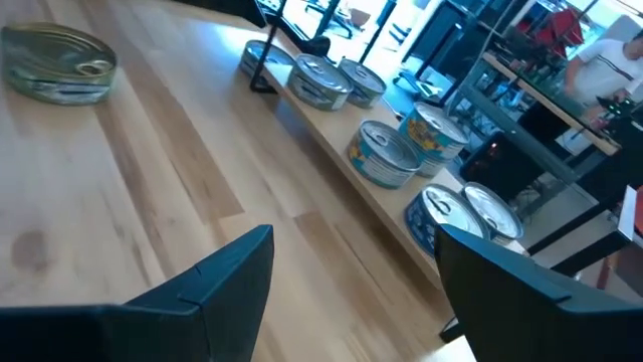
Q: I need the actual distance from the spot at pixel (167, 195) to the spot at pixel (580, 48), not the on-screen one. A rough figure will do.
A: It comes to 4.2 metres.
Q: Compute the depth of the spot at pixel (397, 61) in camera coordinates. A rough figure will do.
A: Somewhere near 4.1 metres.
Q: What is the distance between the camera and the spot at pixel (495, 237)? A rough figure will do.
A: About 0.4 metres from the camera.
Q: Please report the distance between the lens and the spot at pixel (450, 105). A rough figure will do.
A: 3.3 metres from the camera.
